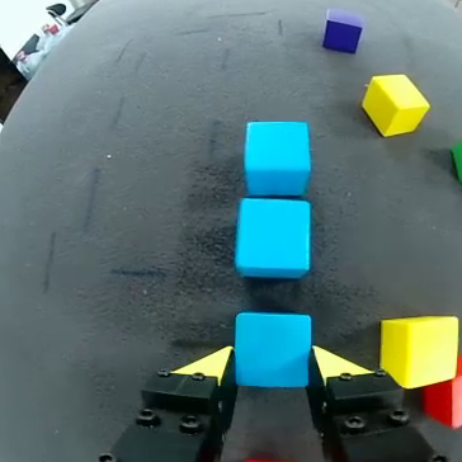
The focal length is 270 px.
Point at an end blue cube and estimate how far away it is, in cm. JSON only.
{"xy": [272, 345], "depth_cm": 10.1}
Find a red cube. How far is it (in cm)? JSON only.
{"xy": [458, 391], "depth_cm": 9.4}
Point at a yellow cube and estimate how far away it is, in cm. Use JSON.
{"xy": [420, 348], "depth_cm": 10.0}
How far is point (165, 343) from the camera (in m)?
0.13
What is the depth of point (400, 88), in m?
0.13
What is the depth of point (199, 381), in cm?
7.6
